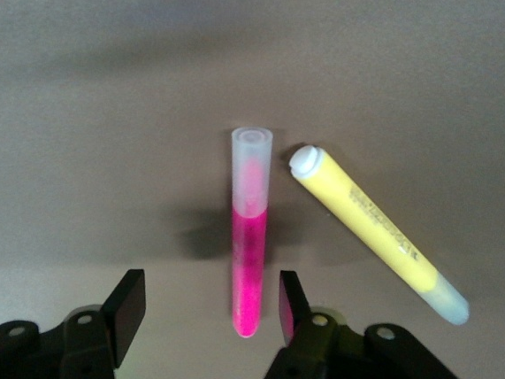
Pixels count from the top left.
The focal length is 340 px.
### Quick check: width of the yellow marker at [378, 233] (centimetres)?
1.5 centimeters

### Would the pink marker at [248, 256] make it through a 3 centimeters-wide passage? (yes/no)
Yes

